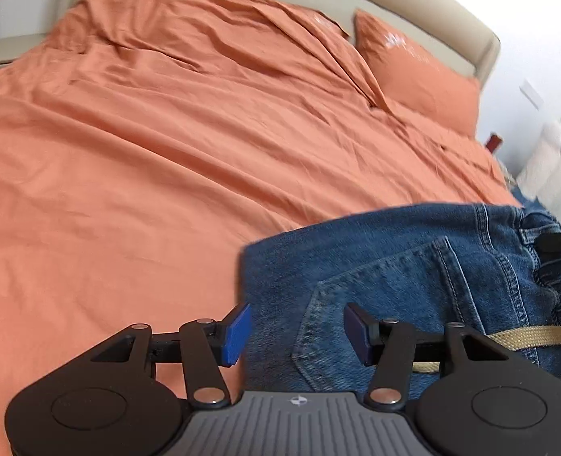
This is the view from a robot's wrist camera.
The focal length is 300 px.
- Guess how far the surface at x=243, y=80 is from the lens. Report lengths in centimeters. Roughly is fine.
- Roughly 62 centimeters.
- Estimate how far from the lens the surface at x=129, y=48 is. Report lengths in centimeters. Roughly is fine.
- Roughly 57 centimeters from the viewpoint.
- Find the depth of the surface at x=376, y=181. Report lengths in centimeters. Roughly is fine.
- Roughly 51 centimeters.
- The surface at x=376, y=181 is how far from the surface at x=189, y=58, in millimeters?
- Roughly 508 millimeters in a straight line.
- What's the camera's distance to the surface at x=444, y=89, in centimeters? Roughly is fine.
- I'd say 98 centimeters.
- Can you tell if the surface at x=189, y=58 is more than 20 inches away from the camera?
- Yes
